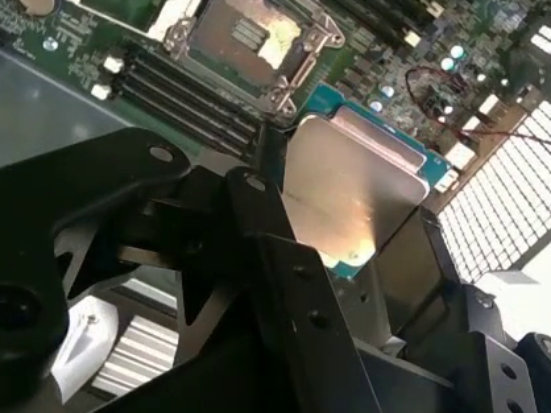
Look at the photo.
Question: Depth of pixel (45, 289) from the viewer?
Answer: 69mm

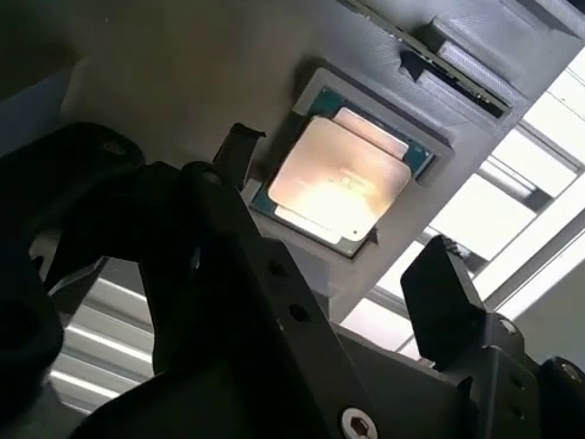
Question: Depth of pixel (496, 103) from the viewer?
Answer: 140mm

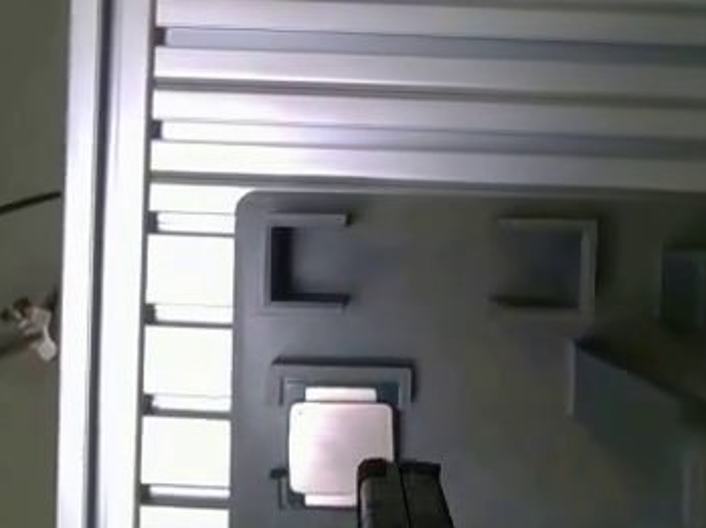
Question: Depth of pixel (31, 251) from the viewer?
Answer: 1151mm

